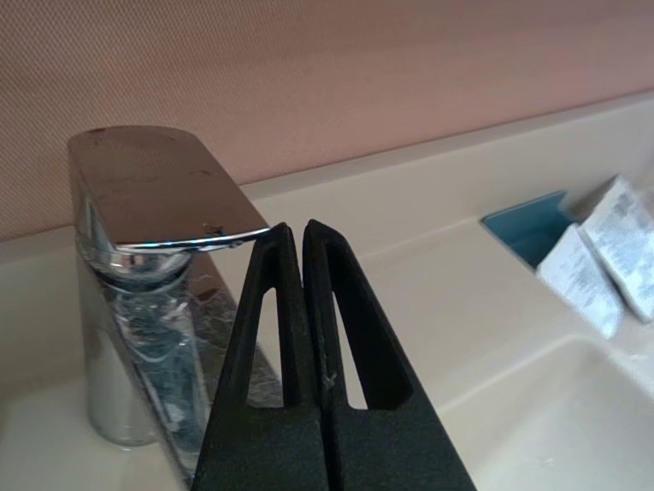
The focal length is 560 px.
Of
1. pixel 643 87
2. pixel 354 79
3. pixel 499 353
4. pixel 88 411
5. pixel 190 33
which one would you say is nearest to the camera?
pixel 190 33

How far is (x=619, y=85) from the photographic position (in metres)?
0.474

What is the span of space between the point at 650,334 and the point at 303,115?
35.9 centimetres

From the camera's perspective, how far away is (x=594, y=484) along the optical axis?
37.7 centimetres

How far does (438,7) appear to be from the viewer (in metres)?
0.304

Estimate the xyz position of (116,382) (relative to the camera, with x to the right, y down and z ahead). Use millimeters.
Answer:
(-92, 60, 228)

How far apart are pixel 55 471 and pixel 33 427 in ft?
0.092

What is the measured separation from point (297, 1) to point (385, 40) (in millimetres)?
65

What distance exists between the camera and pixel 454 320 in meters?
0.378

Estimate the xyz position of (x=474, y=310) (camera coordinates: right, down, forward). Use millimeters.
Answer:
(96, 44, 388)

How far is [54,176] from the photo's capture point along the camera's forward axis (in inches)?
8.94

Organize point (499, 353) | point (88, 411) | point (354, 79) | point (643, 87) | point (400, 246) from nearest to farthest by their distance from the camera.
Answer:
point (88, 411), point (354, 79), point (499, 353), point (400, 246), point (643, 87)

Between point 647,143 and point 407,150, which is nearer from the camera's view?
point 407,150

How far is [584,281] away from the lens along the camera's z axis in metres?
0.462

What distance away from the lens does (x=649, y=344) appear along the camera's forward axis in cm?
47.6

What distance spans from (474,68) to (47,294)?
0.280 metres

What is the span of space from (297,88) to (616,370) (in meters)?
0.271

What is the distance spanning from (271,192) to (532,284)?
21.3 cm

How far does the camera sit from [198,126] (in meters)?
0.259

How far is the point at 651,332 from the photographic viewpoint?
1.593 feet

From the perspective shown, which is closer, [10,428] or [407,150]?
[10,428]

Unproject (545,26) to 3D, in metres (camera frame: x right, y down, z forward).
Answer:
(0.133, -0.136, 0.370)

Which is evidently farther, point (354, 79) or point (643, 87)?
point (643, 87)
